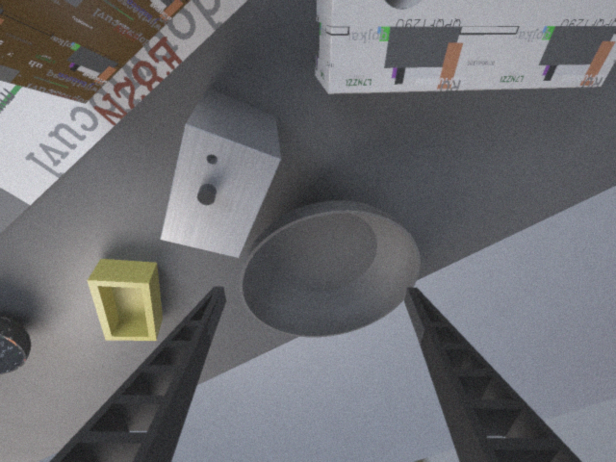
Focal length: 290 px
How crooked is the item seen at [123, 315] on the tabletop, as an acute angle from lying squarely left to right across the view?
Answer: 77°
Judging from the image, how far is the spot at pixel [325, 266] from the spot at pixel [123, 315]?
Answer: 8.6 inches
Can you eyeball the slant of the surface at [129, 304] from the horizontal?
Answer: 0°
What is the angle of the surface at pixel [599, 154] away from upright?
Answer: 90°
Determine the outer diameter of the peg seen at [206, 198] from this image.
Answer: 0.4 inches
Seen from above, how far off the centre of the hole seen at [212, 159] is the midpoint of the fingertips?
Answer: 3.1 inches
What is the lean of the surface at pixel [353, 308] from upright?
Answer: 31°
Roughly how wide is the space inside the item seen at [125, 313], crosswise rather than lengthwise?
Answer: 1.4 inches
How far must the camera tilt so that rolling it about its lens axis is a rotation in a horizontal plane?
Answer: 39°
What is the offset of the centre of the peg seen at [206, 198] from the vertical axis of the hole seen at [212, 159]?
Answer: 0.7 inches
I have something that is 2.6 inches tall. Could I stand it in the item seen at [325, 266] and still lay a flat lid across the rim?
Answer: no
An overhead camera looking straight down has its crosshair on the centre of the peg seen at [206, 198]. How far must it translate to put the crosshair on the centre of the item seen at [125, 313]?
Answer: 7.5 inches
